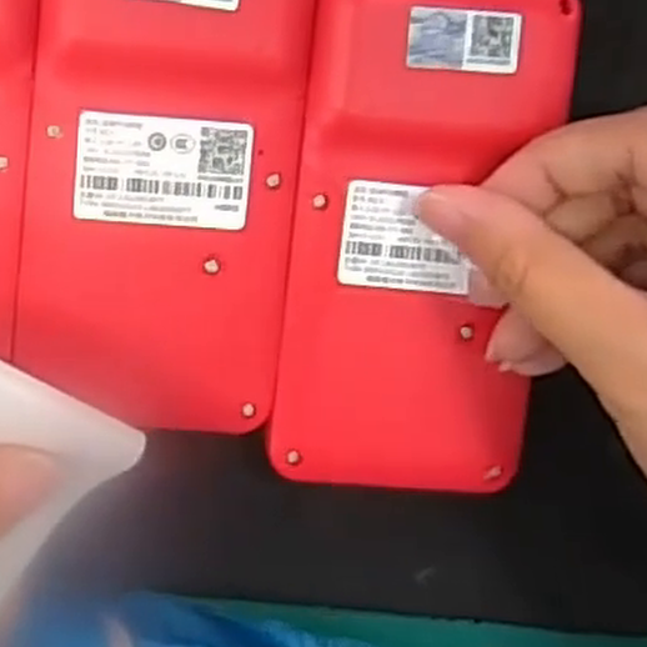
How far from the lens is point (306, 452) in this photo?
23.8 centimetres

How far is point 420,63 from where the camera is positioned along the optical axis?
0.22m

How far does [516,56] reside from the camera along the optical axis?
21.9cm

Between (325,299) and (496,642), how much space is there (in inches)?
4.83

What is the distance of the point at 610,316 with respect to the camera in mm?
200

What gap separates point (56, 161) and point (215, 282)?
0.05 m

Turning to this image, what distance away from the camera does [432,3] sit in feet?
0.70

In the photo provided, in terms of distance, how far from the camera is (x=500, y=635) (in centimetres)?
29.4

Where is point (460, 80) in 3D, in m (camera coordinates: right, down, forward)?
(0.031, -0.055, 0.219)

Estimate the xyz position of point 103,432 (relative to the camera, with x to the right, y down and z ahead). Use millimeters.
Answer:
(-42, 21, 180)

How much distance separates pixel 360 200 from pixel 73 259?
68mm

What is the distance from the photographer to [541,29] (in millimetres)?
220

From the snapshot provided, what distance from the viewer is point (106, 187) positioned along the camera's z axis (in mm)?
208

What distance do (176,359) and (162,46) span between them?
73 millimetres

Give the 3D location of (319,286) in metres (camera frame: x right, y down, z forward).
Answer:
(-0.001, -0.009, 0.228)

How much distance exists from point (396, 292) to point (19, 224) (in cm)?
9.0

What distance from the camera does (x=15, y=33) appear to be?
7.68 inches
